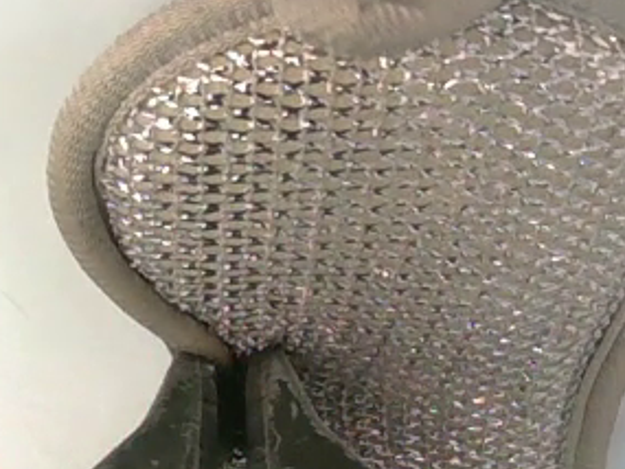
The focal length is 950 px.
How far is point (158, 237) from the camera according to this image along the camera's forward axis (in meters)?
0.12

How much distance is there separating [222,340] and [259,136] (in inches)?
1.20

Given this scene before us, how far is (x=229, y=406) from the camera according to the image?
0.395 feet

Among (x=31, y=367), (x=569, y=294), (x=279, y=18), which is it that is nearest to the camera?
(x=279, y=18)

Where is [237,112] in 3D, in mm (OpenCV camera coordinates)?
(-9, -15, 117)

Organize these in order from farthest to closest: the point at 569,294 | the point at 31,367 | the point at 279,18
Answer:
the point at 31,367 > the point at 569,294 > the point at 279,18

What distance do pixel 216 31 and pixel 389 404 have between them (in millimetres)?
59

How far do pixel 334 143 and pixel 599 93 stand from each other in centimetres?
3.4

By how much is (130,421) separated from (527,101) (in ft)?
0.28

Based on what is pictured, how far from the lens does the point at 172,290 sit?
126 millimetres

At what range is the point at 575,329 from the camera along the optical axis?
13.7 cm

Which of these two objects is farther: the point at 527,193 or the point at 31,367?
the point at 31,367

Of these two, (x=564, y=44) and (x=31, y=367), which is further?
(x=31, y=367)

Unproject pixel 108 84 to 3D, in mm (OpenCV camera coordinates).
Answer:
(-26, -19, 118)

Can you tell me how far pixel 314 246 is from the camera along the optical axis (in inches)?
4.95

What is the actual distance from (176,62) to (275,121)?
0.01 metres

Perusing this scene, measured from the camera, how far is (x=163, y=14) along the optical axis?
0.384 ft

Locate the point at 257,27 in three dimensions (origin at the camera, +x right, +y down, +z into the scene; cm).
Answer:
(-0.7, -2.5, 11.5)

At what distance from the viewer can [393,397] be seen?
13.8cm

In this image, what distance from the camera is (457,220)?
0.13 m

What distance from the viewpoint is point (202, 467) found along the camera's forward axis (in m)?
0.10

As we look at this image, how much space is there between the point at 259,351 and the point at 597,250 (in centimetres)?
4.9
